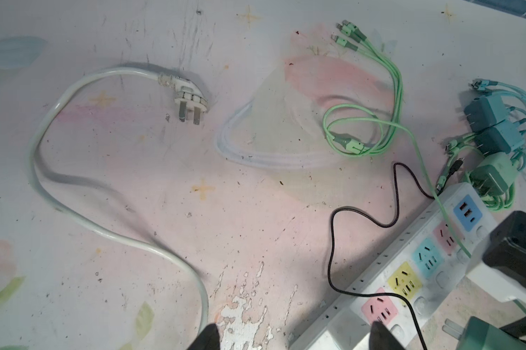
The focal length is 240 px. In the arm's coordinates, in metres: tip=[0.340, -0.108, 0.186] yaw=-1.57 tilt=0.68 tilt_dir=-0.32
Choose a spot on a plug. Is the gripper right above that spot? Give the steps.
Plug: pixel (490, 346)
Going straight down, the gripper lands at: (250, 274)
Error right in the image ≈ 0.194 m
Error up in the image ≈ -0.049 m
Image right, in the arm's axes = (cos(yaw), sin(yaw)) = (cos(-1.57), sin(-1.57)) = (0.001, -1.000)
Image up, in the arm's axes = (-sin(yaw), cos(yaw)) = (1.000, 0.001)
Move = error right × image right + error up × image up = 0.194 × (0.001, -1.000) + (-0.049) × (1.000, 0.001) = (-0.049, -0.194) m
Target = tip + move = (0.340, -0.108) + (-0.049, -0.194) = (0.291, -0.302) m
Distance to move = √((-0.049)² + (-0.194)²) = 0.200 m
Lined up (within 0.02 m)? 0.200 ≥ 0.02, so no
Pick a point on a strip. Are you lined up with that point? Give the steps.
Strip: pixel (422, 297)
Going straight down, the gripper lands at: (250, 274)
Error right in the image ≈ 0.195 m
Error up in the image ≈ -0.026 m
Image right, in the arm's axes = (cos(yaw), sin(yaw)) = (cos(-1.57), sin(-1.57)) = (0.001, -1.000)
Image up, in the arm's axes = (-sin(yaw), cos(yaw)) = (1.000, 0.001)
Move = error right × image right + error up × image up = 0.195 × (0.001, -1.000) + (-0.026) × (1.000, 0.001) = (-0.026, -0.195) m
Target = tip + move = (0.340, -0.108) + (-0.026, -0.195) = (0.314, -0.303) m
Distance to move = √((-0.026)² + (-0.195)²) = 0.197 m
Lined up (within 0.02 m)? 0.197 ≥ 0.02, so no
